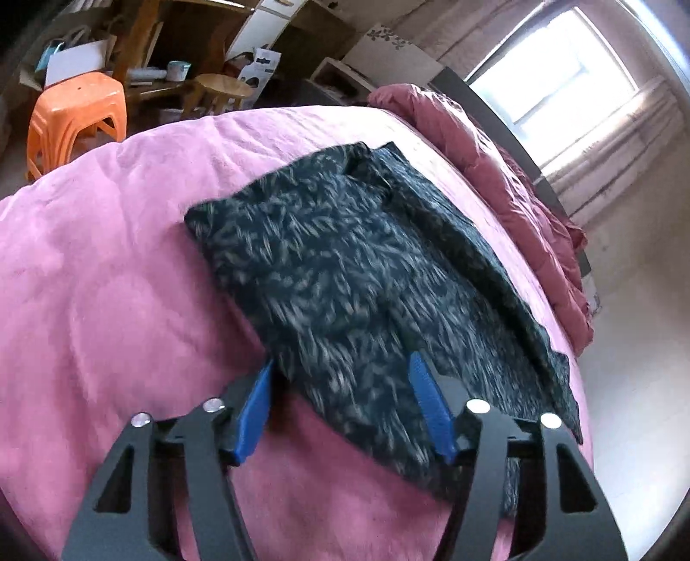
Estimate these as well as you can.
**Of point <340, 357> and point <489, 89>, which sits deeper in the scene?**
point <489, 89>

**How far is point <308, 436> from me, looking through this camera, in meters? Roughly is fine.**
0.10

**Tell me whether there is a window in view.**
Yes, there is a bright window at the upper right.

**Estimate how far from the lens the pants at <327, 276> is. Report lengths in meters. Roughly is fine.**
0.13

**What depth would a depth sensor at the camera report for point <170, 306>, in meters? Roughly is fine.**
0.09

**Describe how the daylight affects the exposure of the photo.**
The window is overexposed to near white, while the far corner at the upper left is quite dim.

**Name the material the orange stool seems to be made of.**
Plastic

